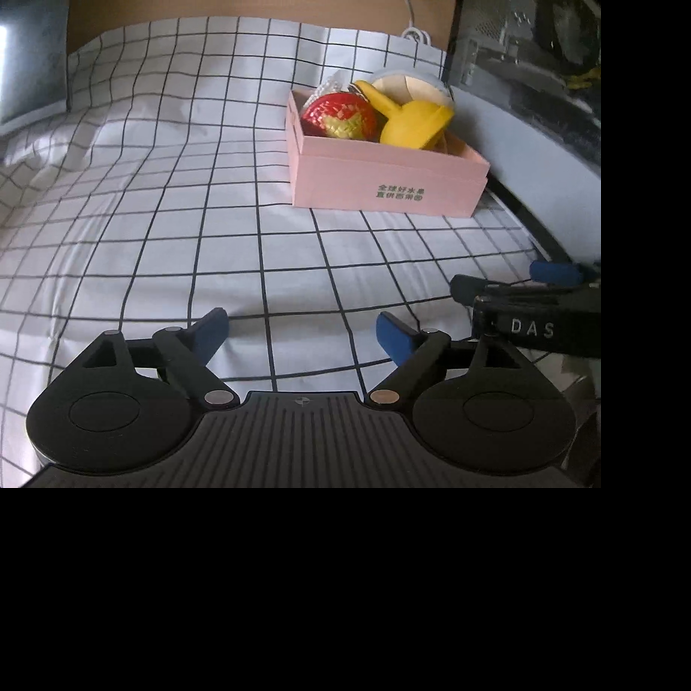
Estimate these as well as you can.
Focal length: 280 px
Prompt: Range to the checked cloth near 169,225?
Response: 8.5 in

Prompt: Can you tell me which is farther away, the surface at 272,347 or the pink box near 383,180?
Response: the pink box near 383,180

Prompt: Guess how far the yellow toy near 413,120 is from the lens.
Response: 8.5 in

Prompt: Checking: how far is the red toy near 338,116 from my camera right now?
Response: 9.1 in

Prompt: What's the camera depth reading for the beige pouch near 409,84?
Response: 9.0 in

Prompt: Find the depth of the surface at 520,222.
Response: 9.4 in

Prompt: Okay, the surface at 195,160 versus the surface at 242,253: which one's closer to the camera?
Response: the surface at 242,253

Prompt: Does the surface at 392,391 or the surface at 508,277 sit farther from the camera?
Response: the surface at 508,277

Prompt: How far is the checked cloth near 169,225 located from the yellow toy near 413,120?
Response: 9.0 in

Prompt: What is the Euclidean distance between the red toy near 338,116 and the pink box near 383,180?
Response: 2.8 in

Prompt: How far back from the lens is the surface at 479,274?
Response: 8.3 in

